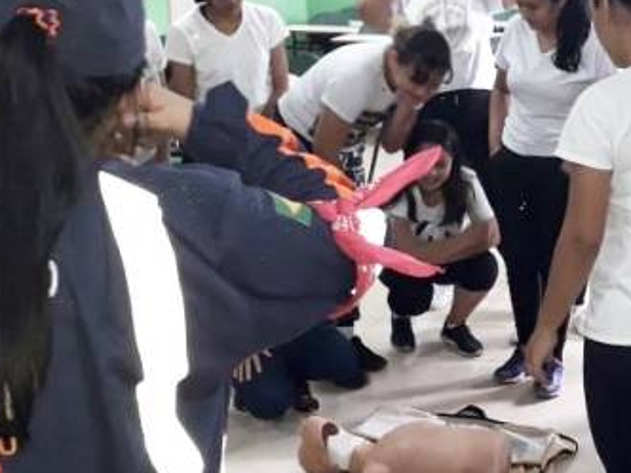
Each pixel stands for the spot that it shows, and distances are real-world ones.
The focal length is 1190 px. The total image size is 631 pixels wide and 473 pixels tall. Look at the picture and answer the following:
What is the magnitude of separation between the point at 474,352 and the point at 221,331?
11.1 ft

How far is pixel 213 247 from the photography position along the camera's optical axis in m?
1.12

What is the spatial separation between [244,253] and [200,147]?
23 centimetres

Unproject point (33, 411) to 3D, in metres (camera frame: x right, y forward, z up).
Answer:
(-0.24, 1.07, -0.15)

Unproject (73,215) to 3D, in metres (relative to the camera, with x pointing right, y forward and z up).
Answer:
(-0.21, 1.07, 0.02)

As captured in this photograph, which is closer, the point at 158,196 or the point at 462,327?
the point at 158,196

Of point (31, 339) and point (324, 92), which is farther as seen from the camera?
point (324, 92)

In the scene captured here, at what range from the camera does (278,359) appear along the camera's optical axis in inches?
155

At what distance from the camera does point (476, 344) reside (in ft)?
14.6

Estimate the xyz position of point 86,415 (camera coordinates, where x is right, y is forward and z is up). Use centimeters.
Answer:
(-20, 108, -16)

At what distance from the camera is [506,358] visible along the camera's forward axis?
442cm

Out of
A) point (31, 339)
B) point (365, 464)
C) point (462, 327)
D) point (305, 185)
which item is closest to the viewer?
point (31, 339)

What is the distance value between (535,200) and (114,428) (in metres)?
2.94

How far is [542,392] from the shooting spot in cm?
398

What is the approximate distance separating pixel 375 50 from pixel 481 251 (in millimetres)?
881

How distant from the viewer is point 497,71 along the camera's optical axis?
13.3ft

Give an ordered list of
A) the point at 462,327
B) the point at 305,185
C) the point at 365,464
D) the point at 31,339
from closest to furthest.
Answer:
the point at 31,339, the point at 305,185, the point at 365,464, the point at 462,327

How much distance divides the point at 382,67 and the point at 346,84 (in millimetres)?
123

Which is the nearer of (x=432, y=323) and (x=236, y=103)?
(x=236, y=103)

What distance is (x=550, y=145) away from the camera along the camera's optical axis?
12.3 ft

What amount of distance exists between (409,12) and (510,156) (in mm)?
842

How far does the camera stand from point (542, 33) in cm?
369

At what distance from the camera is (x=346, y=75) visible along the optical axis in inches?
146
